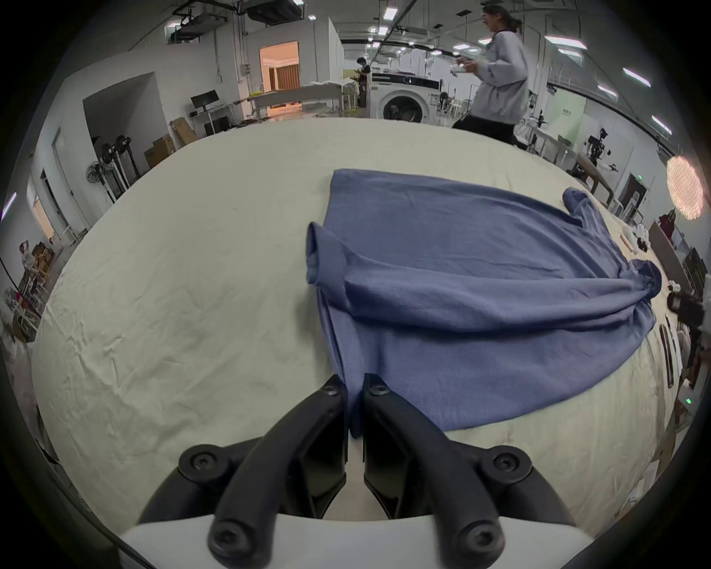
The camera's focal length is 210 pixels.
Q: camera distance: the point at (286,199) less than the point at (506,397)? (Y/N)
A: N
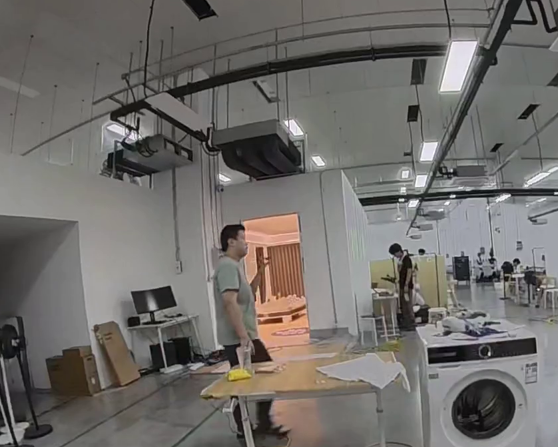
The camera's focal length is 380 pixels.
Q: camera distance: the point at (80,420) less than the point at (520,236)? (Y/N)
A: Y
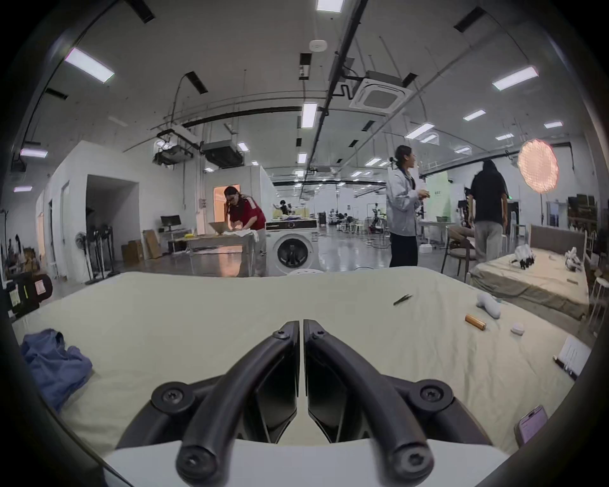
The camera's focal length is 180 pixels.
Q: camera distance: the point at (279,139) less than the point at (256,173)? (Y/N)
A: N
